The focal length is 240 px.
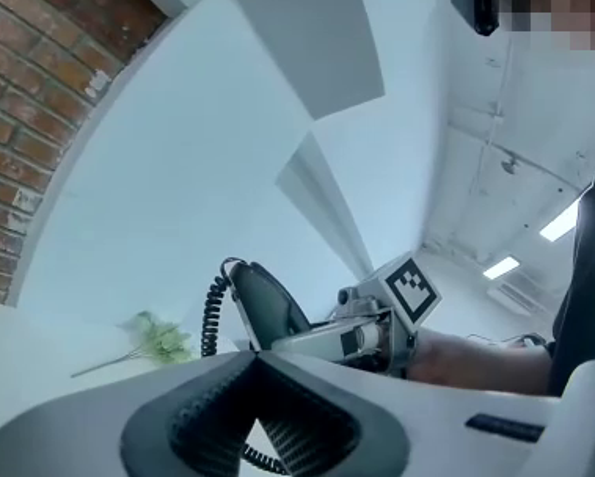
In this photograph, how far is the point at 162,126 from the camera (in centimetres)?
33.8

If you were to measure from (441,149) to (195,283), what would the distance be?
2.77m

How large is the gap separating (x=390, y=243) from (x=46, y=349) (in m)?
2.46

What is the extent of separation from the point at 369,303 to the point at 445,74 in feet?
6.91

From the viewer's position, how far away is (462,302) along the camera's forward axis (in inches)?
177.89

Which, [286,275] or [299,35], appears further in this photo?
[286,275]

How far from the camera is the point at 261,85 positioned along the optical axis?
1.461 feet

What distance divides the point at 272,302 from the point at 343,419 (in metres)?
0.16

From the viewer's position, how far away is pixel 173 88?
32.1 centimetres

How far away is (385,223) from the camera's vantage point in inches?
71.89

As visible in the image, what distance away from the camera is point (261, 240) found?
1023mm

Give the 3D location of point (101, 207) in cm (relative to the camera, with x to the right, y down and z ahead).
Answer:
(-32.9, -5.3, 31.6)

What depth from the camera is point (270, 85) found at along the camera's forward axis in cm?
46.4

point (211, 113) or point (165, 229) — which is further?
point (165, 229)

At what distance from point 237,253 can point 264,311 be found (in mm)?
769

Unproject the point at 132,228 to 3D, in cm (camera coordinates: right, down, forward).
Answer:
(-30.6, -2.0, 37.7)

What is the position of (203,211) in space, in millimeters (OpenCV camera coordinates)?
(-204, -61, 488)

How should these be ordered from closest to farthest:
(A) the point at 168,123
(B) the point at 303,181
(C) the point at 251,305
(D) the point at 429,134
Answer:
1. (C) the point at 251,305
2. (A) the point at 168,123
3. (B) the point at 303,181
4. (D) the point at 429,134

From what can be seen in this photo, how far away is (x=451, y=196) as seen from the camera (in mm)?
3260

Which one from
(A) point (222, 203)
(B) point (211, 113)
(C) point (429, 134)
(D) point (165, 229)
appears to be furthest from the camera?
(C) point (429, 134)

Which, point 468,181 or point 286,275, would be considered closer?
point 286,275

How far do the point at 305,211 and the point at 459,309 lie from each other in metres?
4.95

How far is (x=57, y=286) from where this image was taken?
0.30 m
